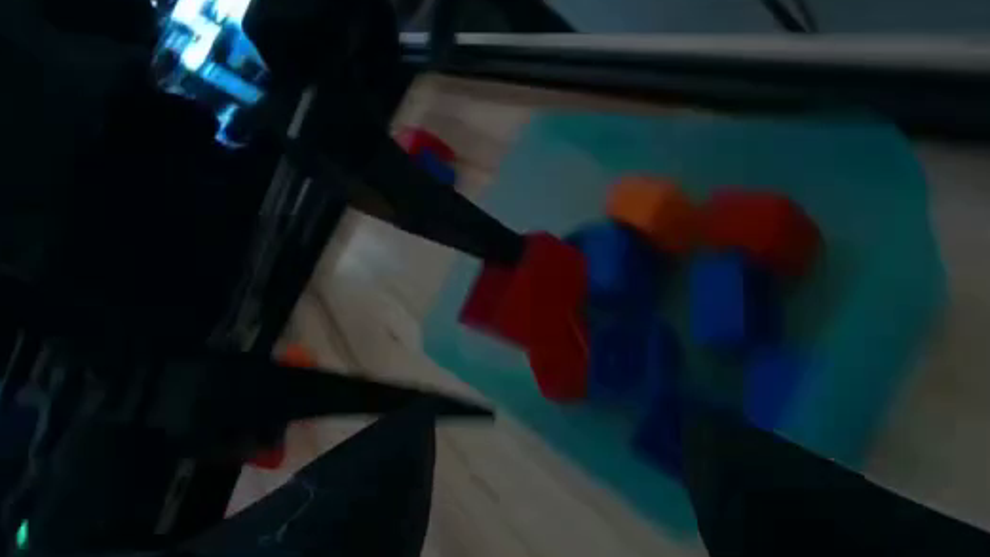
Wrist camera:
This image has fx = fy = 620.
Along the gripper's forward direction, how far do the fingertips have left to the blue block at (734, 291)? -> That'd be 113mm.
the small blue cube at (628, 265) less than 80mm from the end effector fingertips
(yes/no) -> no
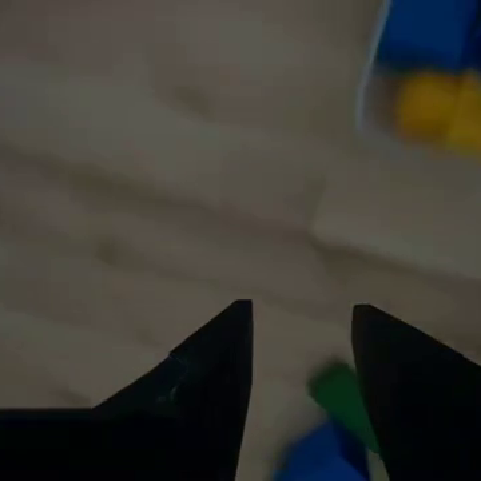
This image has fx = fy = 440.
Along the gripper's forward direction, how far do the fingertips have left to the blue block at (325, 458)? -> That'd be 91mm.
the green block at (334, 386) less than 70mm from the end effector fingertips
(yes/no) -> no
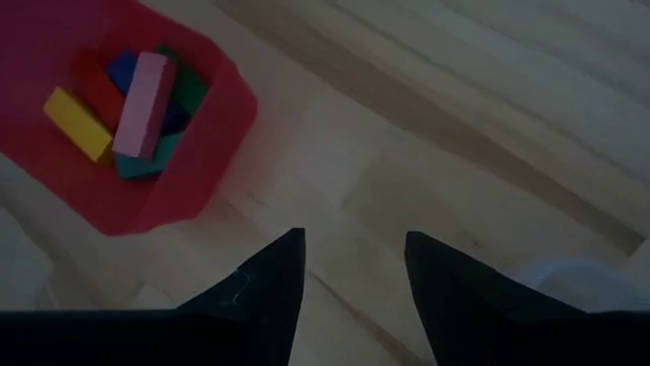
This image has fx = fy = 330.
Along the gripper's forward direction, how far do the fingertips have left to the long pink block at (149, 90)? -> That'd be 143mm.
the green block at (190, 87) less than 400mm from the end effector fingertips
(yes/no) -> yes
